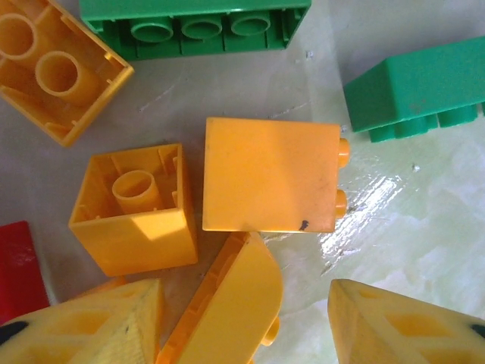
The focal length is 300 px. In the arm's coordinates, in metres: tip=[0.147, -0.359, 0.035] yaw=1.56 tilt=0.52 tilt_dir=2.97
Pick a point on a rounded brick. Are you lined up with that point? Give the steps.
Rounded brick: pixel (227, 303)
Where the gripper would land: (246, 275)
Gap right in the picture ≈ -0.006 m
Gap up in the picture ≈ -0.004 m
Picture right, in the arm's axes = (cos(yaw), sin(yaw)) = (cos(1.56), sin(1.56)) = (0.011, 1.000)
Picture up, in the arm's axes = (-sin(yaw), cos(yaw)) = (-1.000, 0.011)
Move = gap right × picture right + gap up × picture up = -0.006 × (0.011, 1.000) + (-0.004) × (-1.000, 0.011) = (0.004, -0.006) m
New position = tip + move = (0.147, -0.359) + (0.004, -0.006) = (0.151, -0.365) m
Distance to move = √(0.004² + (-0.006)²) = 0.007 m
Lined up (within 0.02 m)? 0.007 < 0.02, so yes
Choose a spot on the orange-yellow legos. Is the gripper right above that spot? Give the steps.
Orange-yellow legos: pixel (269, 176)
Where the gripper would land: (246, 275)
Gap right in the picture ≈ 0.007 m
Gap up in the picture ≈ 0.032 m
Picture right, in the arm's axes = (cos(yaw), sin(yaw)) = (cos(1.56), sin(1.56)) = (0.011, 1.000)
Picture up, in the arm's axes = (-sin(yaw), cos(yaw)) = (-1.000, 0.011)
Move = gap right × picture right + gap up × picture up = 0.007 × (0.011, 1.000) + 0.032 × (-1.000, 0.011) = (-0.032, 0.007) m
New position = tip + move = (0.147, -0.359) + (-0.032, 0.007) = (0.115, -0.352) m
Distance to move = √((-0.032)² + 0.007²) = 0.033 m
Lined up (within 0.02 m)? 0.033 ≥ 0.02, so no
